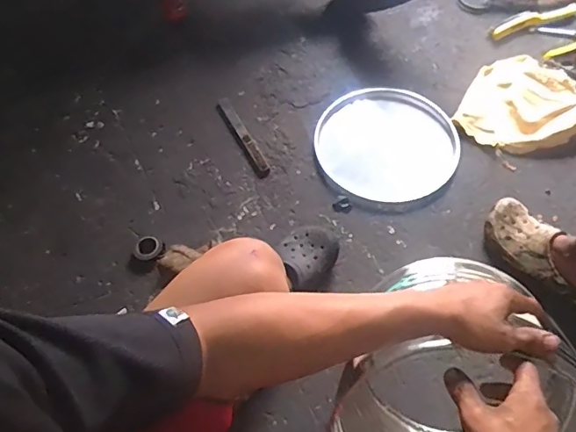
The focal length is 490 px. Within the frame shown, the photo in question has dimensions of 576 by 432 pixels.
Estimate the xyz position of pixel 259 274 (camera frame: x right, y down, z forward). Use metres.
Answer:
(-0.026, 0.054, 0.452)

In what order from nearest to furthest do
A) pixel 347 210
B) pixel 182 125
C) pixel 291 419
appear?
pixel 291 419 → pixel 347 210 → pixel 182 125

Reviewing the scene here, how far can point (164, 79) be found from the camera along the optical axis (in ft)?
3.917

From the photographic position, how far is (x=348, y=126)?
3.596ft

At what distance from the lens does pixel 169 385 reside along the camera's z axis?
1.037 ft

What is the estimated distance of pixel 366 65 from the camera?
1.224m

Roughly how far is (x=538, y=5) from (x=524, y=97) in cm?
33.4

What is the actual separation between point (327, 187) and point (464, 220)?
285 mm

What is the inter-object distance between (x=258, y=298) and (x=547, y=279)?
0.693 meters

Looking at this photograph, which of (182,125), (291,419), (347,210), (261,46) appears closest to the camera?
(291,419)

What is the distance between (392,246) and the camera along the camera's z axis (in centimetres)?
97.2

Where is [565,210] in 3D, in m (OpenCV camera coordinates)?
(0.555, -0.011, 0.980)

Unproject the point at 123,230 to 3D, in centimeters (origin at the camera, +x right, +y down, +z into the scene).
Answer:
(-33.2, 2.9, 98.7)

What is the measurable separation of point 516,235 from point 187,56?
0.870m

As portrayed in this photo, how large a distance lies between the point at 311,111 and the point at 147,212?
0.431 m

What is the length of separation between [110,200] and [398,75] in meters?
0.739

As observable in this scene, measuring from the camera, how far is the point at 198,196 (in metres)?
1.036

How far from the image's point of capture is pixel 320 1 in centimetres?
131.2

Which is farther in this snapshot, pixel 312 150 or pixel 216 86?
pixel 216 86

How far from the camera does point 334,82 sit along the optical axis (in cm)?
117.2

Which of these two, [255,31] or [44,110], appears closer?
[44,110]

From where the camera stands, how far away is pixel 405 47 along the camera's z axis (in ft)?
4.091

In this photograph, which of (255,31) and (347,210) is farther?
(255,31)
